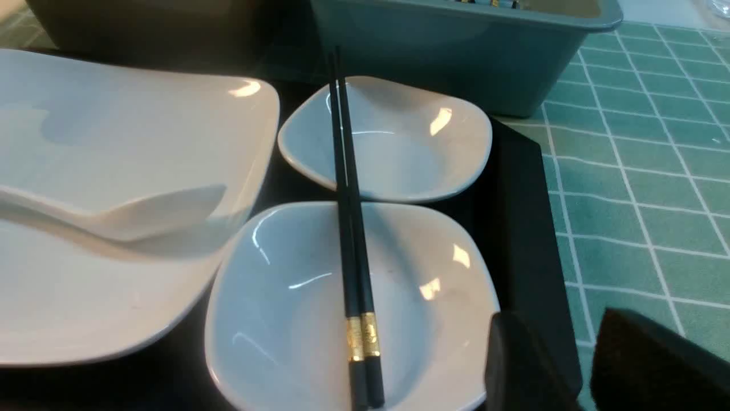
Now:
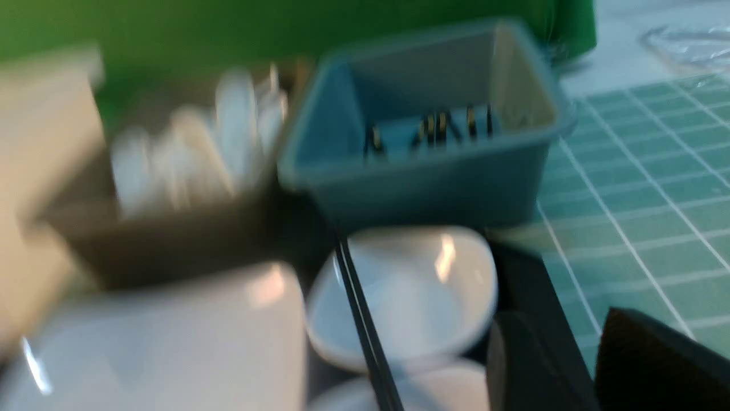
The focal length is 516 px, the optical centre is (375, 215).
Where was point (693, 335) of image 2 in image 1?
[656, 259]
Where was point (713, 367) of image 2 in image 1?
on the gripper
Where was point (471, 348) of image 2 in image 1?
[446, 209]
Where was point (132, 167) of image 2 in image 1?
out of view
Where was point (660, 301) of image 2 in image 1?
[634, 218]
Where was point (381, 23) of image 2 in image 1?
out of view
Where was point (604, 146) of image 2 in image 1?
[621, 70]
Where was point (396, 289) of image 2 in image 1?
[382, 137]
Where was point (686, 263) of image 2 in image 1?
[669, 194]
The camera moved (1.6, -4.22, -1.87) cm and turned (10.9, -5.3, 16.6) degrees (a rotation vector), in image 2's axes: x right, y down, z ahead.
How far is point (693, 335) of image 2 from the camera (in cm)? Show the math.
Match in image 1: (656, 259)
Lens distortion: small
Corrected for the turn = (656, 259) rotated by (-10.9, 5.3, -16.6) degrees = (743, 267)
Parallax in y = 267 - 335 = -68 px
Pixels from centre = 267 - 215 = 52 px
Depth = (focal length * move down - pixels from centre * move ahead) / parallax = (516 * (-4.22) - 52 * (-1.87)) / (-68) = (-2177.52 - (-97.24)) / (-68) = -2080.28 / (-68) = 30.6 cm
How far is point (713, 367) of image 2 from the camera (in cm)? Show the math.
Match in image 1: it moves with the camera, so can't triangulate
Depth ≈ 8.5 cm
